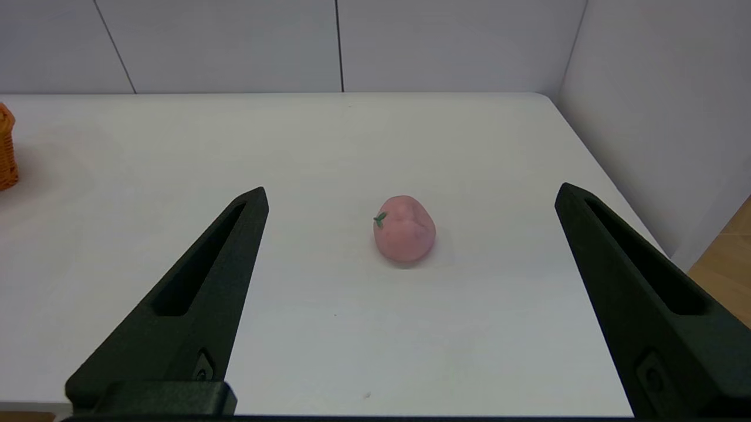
how wide the peach at (405, 229) is, in inches? A rough figure will do.
Answer:
About 3 inches across.
